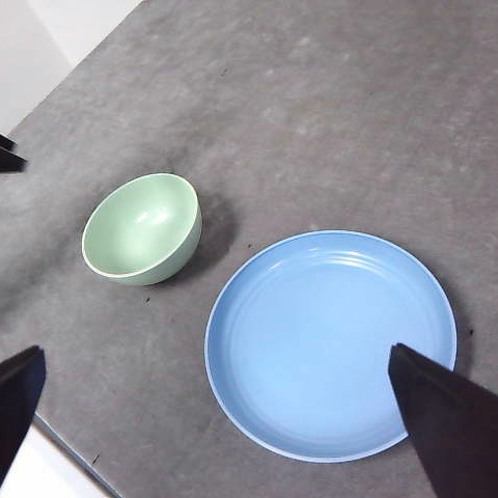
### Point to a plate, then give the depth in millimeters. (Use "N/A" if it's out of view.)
(331,342), 392 millimeters

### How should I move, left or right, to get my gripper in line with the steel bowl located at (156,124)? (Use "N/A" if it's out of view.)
N/A

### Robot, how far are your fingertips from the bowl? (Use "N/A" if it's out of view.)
444 millimeters away.

